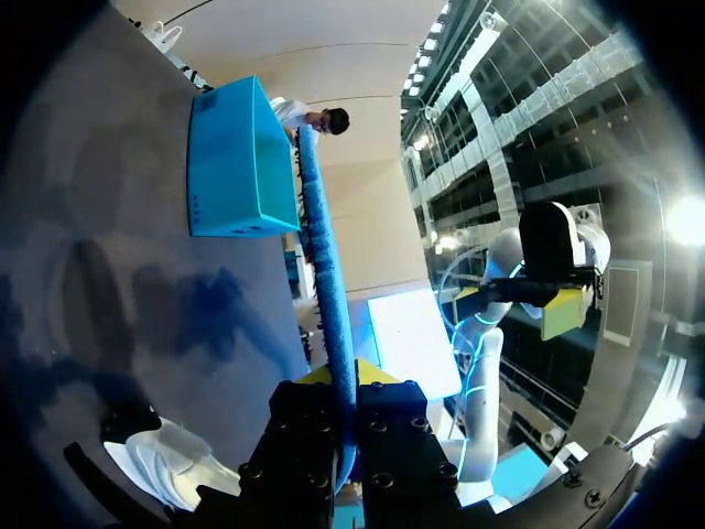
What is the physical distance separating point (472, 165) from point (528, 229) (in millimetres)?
5332

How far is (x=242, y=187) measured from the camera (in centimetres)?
32.6

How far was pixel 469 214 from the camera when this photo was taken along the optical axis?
5058mm

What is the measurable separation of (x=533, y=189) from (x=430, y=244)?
3.732m

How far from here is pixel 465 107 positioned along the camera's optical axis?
12.796 feet

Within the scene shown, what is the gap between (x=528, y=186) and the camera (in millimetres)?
3265

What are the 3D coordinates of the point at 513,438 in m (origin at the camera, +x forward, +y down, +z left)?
(3.730, 4.417, -4.289)

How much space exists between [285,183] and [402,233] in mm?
1940

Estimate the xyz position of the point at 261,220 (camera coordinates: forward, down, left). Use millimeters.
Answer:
(366, -82, 149)

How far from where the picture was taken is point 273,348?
675mm

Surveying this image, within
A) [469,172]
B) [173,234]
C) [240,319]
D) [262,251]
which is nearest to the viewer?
[173,234]

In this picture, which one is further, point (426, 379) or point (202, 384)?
point (426, 379)

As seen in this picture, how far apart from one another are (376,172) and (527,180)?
317.1 cm

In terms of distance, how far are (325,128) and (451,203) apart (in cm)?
532.1

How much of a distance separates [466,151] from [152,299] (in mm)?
5716

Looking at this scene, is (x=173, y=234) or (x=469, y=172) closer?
(x=173, y=234)

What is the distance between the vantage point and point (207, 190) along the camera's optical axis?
32.5cm

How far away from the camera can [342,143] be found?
233.2 centimetres

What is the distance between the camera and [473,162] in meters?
4.254

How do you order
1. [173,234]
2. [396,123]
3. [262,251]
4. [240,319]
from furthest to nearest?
[396,123], [262,251], [240,319], [173,234]

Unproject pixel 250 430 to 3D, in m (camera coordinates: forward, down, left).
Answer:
(0.383, 0.348, 0.216)

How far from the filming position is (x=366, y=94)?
183.9 cm
